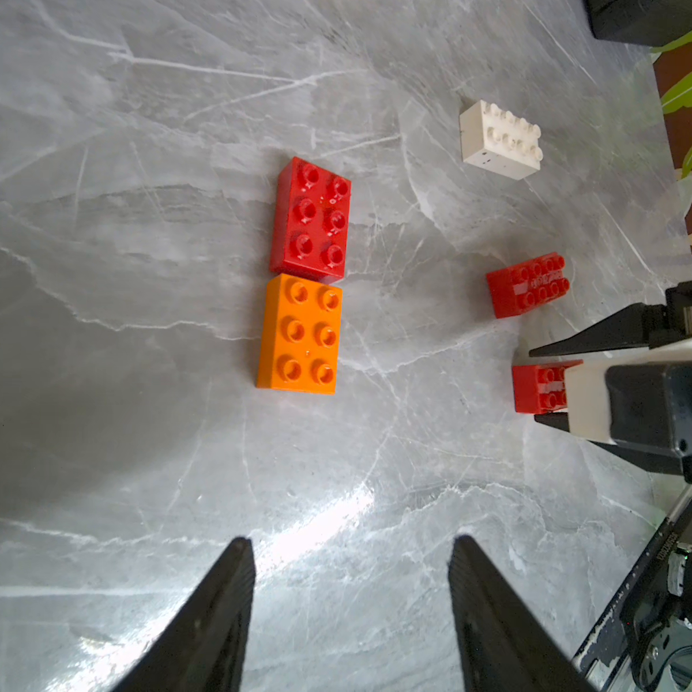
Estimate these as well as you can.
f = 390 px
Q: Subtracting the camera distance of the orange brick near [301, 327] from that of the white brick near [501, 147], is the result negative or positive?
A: positive
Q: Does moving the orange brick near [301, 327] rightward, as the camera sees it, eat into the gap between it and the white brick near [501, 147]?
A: yes
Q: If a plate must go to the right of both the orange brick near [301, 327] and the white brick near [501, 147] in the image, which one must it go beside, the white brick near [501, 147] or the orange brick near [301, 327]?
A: the white brick
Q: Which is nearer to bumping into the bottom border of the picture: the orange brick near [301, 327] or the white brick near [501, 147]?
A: the orange brick
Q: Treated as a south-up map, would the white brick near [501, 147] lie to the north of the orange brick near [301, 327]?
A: no
